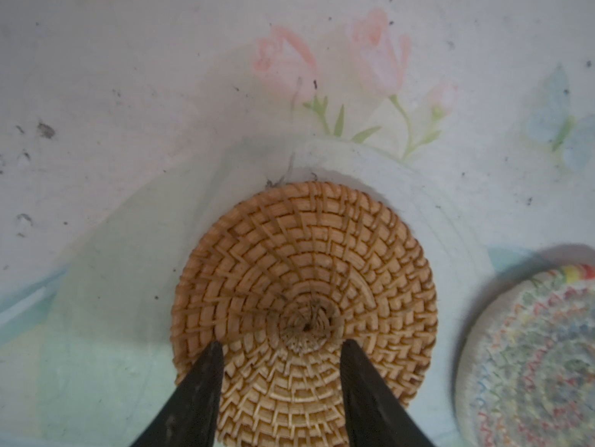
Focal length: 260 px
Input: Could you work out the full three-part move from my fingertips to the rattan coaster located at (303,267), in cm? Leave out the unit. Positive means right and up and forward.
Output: 0.9, 2.5, 1.8
